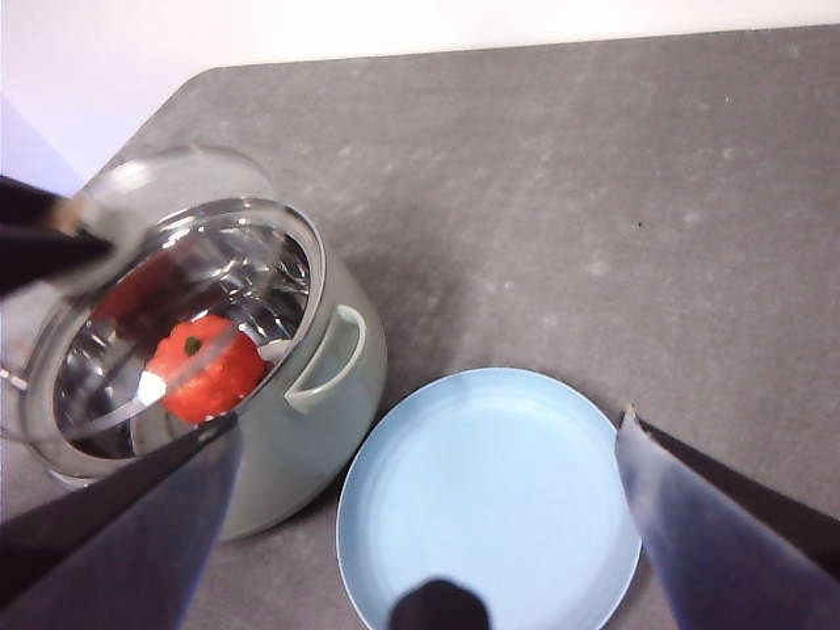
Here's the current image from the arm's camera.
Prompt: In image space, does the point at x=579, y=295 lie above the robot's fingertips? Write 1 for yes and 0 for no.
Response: 1

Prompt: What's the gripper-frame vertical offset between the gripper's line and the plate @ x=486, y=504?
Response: down 19.3 cm

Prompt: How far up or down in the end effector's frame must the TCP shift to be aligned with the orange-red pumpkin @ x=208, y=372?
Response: down 11.9 cm

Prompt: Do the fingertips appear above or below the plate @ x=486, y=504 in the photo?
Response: above

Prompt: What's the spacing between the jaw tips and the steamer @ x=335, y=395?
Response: 26.0 cm

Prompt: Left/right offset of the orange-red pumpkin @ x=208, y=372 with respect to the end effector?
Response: left 15.7 cm

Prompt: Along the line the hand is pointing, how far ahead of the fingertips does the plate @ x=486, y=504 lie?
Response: 21.0 cm

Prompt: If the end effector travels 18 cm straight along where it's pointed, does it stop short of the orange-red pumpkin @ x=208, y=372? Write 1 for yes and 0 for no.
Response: 1

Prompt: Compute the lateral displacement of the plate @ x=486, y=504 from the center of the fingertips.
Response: right 3.8 cm

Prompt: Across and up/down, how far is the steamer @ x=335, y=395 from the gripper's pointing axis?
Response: left 6.1 cm, down 11.7 cm

